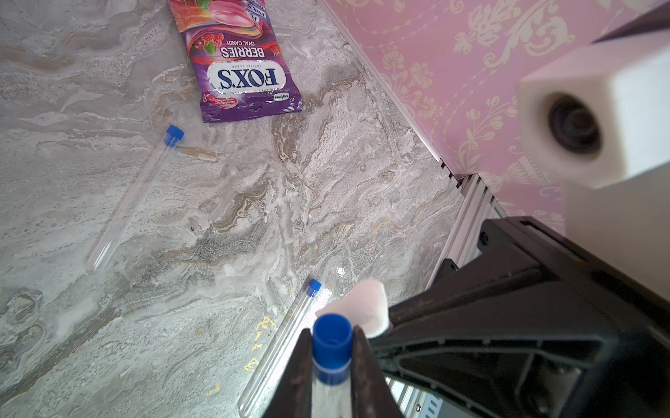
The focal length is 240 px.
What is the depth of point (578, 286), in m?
0.09
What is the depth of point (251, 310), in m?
0.29
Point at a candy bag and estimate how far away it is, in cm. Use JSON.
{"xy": [243, 76], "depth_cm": 29.4}
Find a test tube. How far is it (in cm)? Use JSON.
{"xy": [98, 260], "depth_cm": 23.2}
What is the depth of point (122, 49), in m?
0.27
